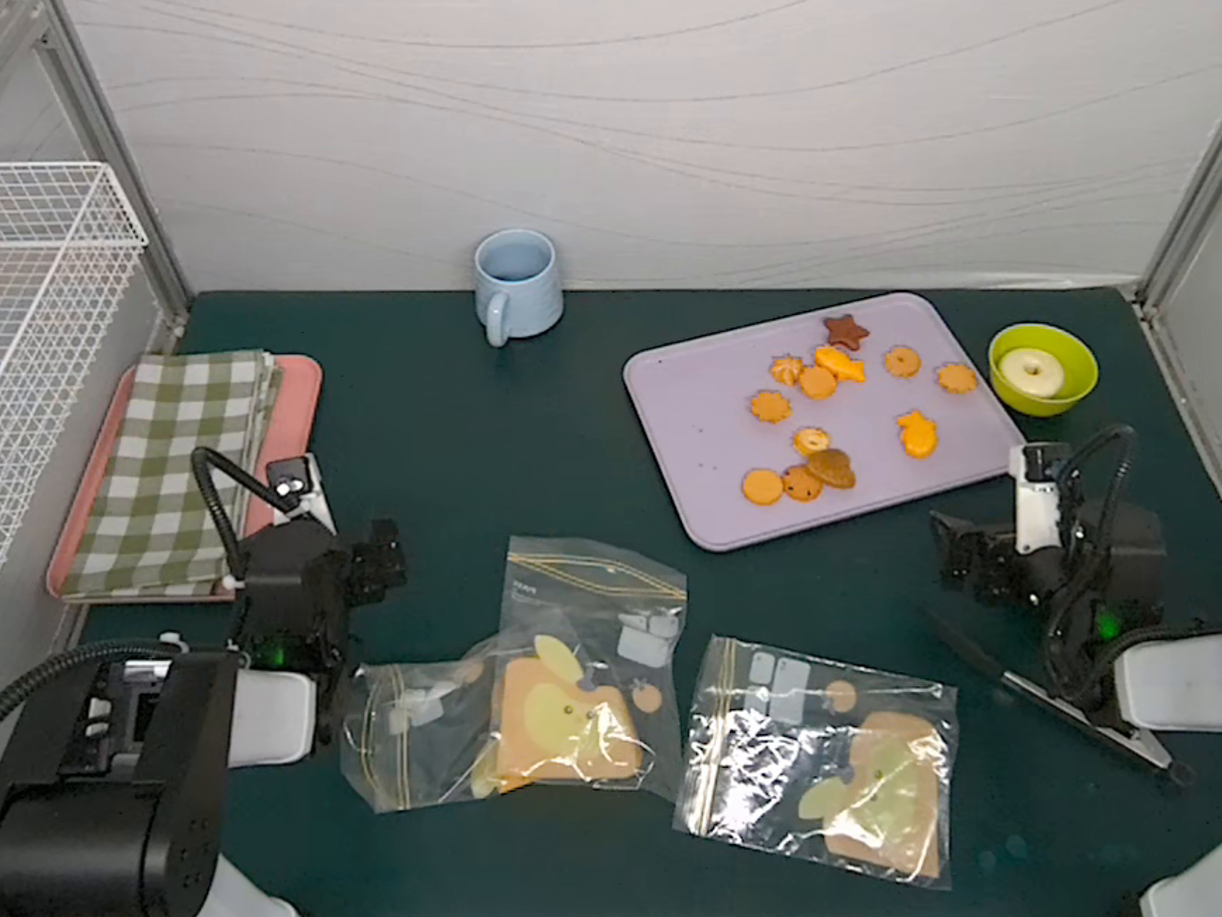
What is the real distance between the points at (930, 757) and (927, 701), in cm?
5.0
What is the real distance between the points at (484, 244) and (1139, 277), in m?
0.797
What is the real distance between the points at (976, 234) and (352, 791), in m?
0.890
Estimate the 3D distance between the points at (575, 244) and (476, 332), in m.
0.163
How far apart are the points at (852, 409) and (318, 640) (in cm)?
62.6
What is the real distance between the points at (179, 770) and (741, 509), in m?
0.659
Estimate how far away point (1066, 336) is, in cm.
115.3
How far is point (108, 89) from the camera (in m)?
1.053
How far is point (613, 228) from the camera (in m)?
1.211
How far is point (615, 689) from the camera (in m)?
0.897
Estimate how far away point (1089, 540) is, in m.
0.761
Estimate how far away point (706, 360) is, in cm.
115.8
